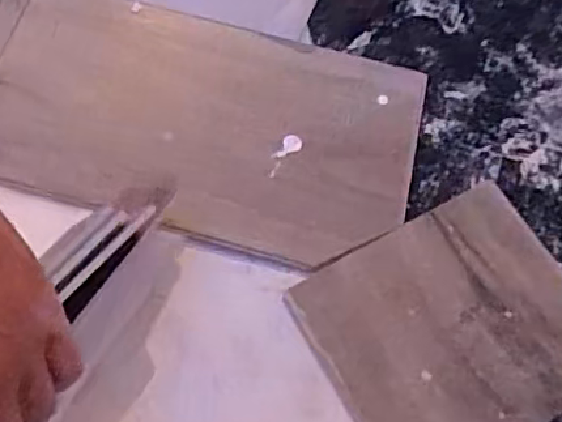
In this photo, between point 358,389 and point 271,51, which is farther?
point 271,51

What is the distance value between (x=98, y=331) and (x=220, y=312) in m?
0.081

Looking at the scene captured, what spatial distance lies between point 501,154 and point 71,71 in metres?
0.323

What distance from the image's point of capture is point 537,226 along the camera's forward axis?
0.540 meters

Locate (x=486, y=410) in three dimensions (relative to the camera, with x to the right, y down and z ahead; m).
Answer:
(0.123, 0.120, 0.487)

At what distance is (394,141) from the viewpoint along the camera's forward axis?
54.4 centimetres

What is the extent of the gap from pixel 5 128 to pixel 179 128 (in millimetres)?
126

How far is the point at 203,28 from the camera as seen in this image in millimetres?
560

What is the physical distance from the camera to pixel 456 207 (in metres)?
0.529

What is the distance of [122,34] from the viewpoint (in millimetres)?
553

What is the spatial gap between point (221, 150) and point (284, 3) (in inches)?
5.15

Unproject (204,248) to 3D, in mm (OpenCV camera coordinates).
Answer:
(-53, 25, 511)

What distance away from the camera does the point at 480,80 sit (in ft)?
1.889

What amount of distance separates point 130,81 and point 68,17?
7.4 centimetres

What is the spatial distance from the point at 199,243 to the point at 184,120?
0.304ft

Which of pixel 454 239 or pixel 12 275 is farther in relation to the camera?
pixel 454 239

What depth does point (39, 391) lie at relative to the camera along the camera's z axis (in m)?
0.354

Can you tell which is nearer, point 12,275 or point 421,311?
point 12,275

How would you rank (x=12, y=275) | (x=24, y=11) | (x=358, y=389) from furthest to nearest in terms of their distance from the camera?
(x=24, y=11) > (x=358, y=389) > (x=12, y=275)

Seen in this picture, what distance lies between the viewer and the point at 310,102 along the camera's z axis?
0.547 m

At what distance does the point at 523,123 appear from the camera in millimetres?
567

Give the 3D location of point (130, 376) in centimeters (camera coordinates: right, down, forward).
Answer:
(-9.8, 10.6, 48.2)

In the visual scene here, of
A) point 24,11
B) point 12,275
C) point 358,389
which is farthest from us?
point 24,11
